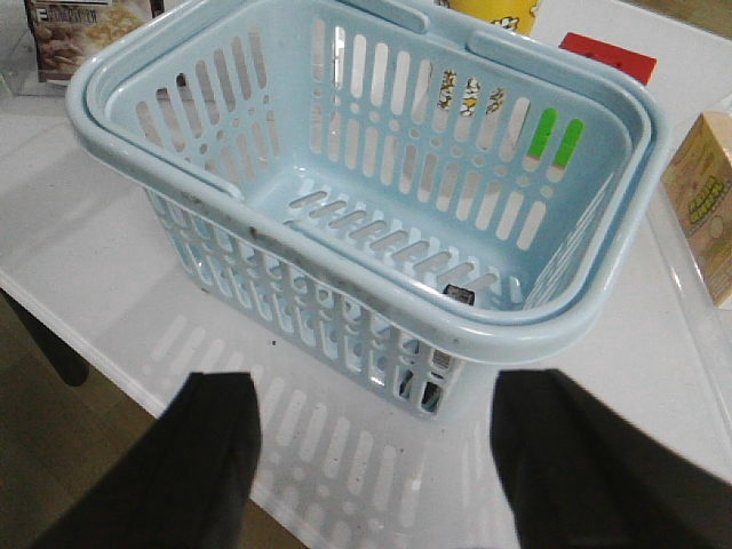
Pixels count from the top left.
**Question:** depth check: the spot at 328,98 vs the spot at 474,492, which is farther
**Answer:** spot at 328,98

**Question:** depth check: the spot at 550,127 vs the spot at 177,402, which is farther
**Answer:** spot at 550,127

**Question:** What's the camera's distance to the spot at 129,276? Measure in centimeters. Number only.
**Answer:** 46.9

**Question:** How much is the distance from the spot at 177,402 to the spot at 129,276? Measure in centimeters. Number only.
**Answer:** 40.1

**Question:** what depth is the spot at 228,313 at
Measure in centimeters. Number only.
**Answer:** 45.1

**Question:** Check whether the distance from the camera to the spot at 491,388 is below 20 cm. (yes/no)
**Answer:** no

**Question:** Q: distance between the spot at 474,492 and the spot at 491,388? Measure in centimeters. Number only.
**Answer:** 7.7

